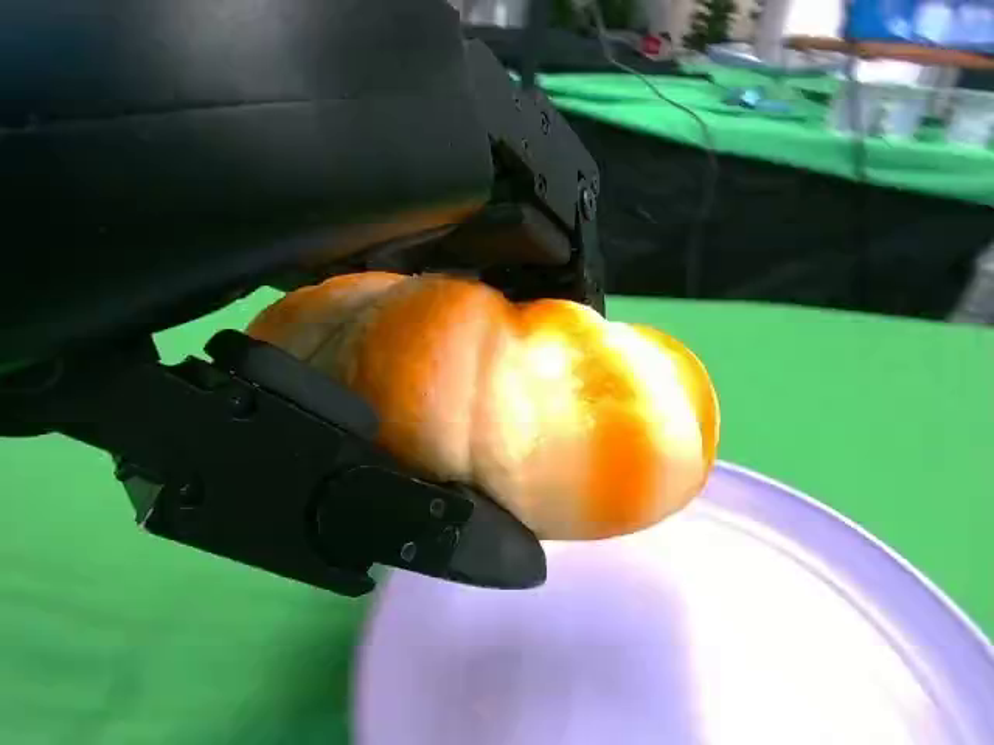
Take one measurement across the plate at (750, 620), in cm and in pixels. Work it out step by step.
Actual span ≈ 19.4 cm
Opposite edges: (375, 604), (951, 604)
Span in pixels = 951 - 375 = 576 px
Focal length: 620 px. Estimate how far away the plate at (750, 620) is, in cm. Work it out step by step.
Depth = focal length * actual span / span in pixels = 620 * 19.4 / 576 = 20.9 cm
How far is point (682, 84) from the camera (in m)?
0.937
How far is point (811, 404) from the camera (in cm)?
35.6
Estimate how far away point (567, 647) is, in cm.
20.3
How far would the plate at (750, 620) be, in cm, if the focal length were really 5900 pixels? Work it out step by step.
Depth = focal length * actual span / span in pixels = 5900 * 19.4 / 576 = 198.7 cm
